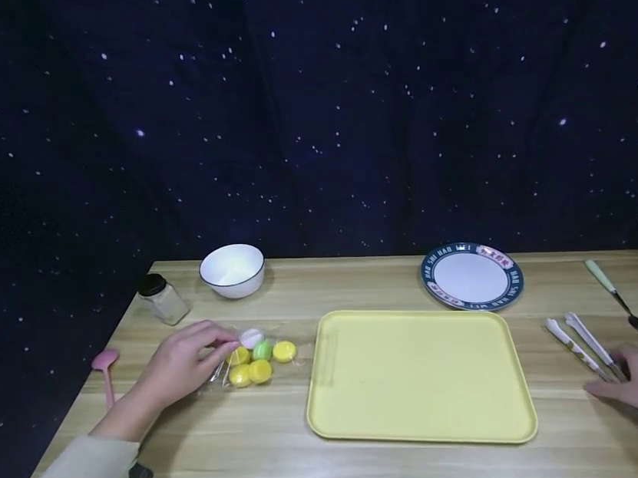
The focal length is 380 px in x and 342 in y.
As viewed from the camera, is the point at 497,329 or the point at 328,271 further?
the point at 328,271

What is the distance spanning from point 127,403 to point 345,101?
502 mm

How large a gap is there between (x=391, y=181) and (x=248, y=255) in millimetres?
291

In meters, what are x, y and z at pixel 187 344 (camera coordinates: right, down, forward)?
(-0.171, 0.154, 0.504)

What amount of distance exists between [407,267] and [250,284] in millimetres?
295

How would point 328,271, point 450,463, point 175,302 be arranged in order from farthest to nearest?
point 328,271 → point 175,302 → point 450,463

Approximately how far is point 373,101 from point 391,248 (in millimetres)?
322

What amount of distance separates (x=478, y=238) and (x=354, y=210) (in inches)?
9.93

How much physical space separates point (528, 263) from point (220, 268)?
57.5 centimetres

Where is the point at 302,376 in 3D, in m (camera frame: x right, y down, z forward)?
(-0.025, 0.232, 0.567)

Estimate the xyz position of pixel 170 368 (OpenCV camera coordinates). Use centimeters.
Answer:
(-18.6, 18.1, 48.4)

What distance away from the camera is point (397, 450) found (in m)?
0.473

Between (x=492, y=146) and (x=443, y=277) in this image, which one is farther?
(x=443, y=277)

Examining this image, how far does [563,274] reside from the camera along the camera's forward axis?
654 millimetres

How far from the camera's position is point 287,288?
715mm

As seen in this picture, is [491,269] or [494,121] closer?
[494,121]

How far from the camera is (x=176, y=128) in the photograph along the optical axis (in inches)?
22.41

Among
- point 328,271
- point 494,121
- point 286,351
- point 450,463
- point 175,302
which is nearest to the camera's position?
point 450,463

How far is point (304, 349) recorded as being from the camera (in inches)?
23.47

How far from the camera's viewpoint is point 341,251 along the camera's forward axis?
2.455 ft

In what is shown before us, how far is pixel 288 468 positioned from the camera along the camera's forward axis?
1.554 feet

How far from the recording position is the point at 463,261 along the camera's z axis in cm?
69.5

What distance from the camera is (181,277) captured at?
2.493ft
